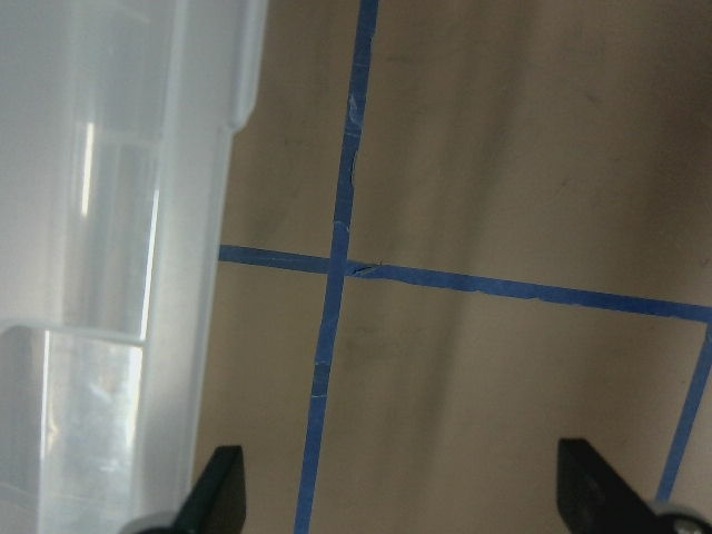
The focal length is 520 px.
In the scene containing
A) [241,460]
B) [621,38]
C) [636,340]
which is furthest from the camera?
[636,340]

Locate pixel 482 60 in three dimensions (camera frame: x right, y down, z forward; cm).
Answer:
(6.7, -11.2, 27.8)

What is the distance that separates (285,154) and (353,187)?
0.042 metres

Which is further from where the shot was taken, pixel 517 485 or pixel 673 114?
pixel 517 485

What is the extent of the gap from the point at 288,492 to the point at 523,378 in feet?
0.537

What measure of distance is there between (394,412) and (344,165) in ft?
0.500

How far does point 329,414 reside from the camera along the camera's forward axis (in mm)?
318

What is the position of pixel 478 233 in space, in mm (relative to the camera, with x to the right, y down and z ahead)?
(70, -21, 297)

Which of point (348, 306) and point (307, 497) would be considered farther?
point (307, 497)

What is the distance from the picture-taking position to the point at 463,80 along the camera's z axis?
27.9cm

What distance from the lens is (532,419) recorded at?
12.69 inches

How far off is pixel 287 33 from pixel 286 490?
0.270m

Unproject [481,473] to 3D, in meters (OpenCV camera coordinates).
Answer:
(0.079, 0.130, 0.329)

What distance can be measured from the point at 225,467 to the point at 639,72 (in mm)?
287

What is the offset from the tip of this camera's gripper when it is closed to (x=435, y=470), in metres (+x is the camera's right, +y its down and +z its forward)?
(0.037, 0.070, 0.167)

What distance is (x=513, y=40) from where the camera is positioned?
0.276 metres

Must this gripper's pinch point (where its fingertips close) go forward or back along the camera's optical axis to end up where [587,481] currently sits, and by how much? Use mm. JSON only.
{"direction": "back", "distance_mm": 36}

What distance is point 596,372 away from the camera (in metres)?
0.317

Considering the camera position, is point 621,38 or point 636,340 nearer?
point 621,38

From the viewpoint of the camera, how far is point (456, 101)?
0.282m

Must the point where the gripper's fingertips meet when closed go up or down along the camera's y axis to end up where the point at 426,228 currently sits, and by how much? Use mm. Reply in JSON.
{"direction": "up", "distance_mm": 81}

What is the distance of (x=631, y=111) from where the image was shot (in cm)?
28.5

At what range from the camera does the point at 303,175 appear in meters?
0.287

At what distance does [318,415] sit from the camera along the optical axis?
1.042 ft

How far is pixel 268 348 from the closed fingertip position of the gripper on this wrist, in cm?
16.1

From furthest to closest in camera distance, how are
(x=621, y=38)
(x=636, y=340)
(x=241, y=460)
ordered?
(x=636, y=340) → (x=621, y=38) → (x=241, y=460)

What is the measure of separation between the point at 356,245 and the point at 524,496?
0.198m
